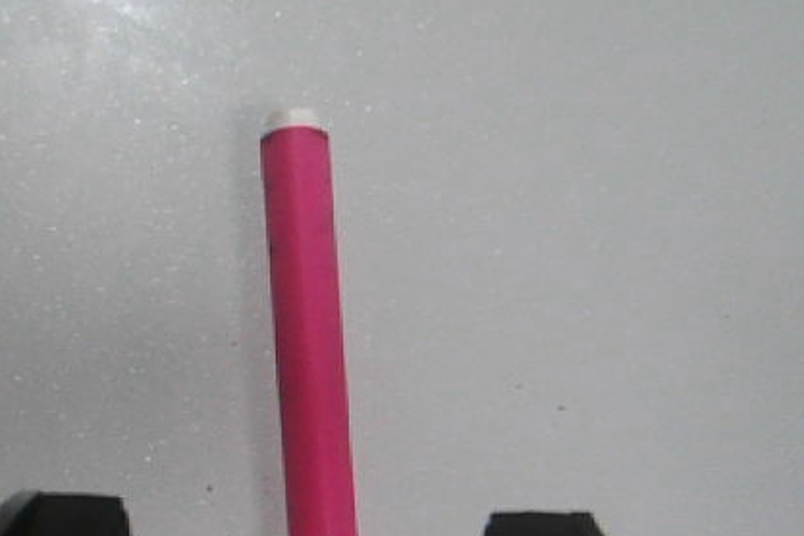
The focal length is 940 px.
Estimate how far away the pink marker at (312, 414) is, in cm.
20.2
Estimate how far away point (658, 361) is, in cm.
22.9
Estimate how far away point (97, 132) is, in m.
0.22
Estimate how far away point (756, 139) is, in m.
0.24
